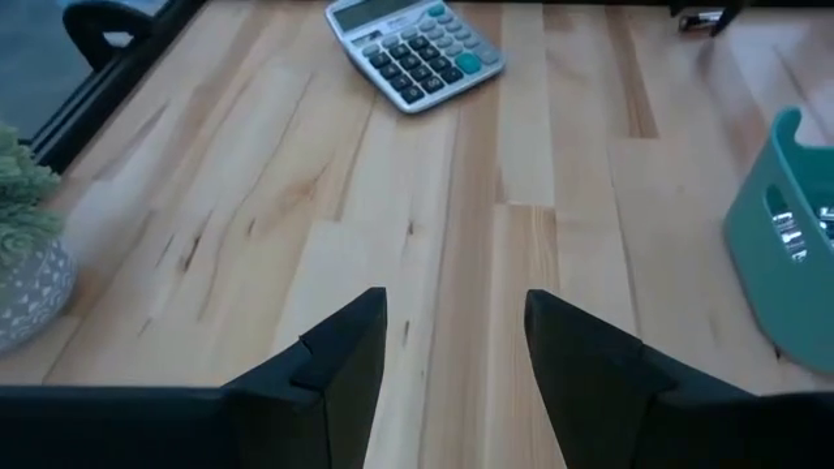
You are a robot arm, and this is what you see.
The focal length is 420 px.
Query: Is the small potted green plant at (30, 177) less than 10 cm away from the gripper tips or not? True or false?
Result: False.
